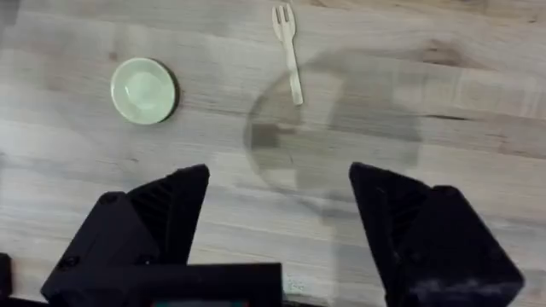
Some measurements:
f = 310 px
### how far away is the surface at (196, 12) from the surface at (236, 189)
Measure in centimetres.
22.0 centimetres

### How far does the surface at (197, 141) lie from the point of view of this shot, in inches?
15.5 inches

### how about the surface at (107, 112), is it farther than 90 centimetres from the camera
no

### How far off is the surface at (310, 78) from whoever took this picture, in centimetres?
36.8 centimetres

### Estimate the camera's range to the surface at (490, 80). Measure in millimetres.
354 millimetres

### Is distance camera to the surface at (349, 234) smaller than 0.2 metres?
no

